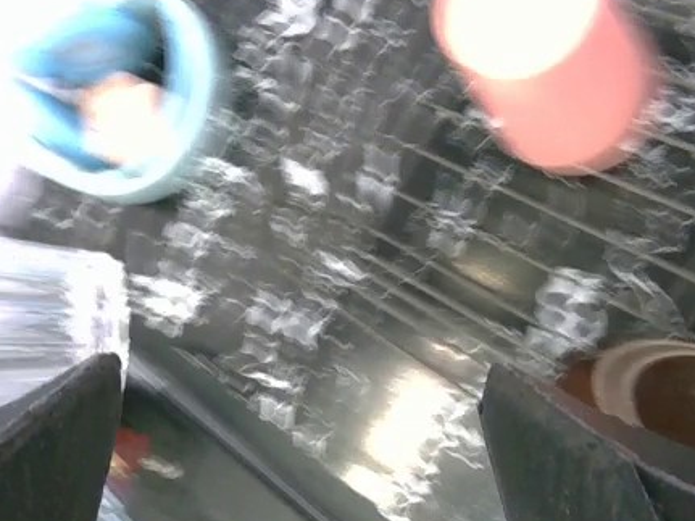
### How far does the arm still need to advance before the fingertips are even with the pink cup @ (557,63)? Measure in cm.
Approx. 14.9 centimeters

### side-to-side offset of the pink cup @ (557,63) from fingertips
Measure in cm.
Right 10.4 centimeters

